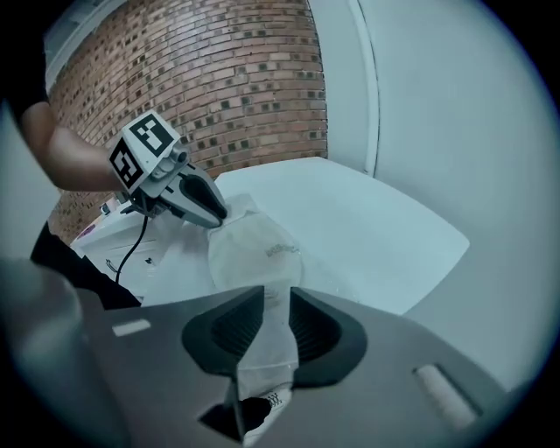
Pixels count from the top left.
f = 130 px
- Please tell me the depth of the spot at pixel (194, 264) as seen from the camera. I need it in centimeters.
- I'd say 18.6 centimeters.
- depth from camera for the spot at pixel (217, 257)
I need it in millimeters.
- About 168 millimeters.
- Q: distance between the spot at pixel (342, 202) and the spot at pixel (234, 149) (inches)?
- 27.8 inches or so.
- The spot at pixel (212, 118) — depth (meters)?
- The depth is 0.580 meters.
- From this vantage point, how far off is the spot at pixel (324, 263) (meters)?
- About 0.167 meters from the camera.
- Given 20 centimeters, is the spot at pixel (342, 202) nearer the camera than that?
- No
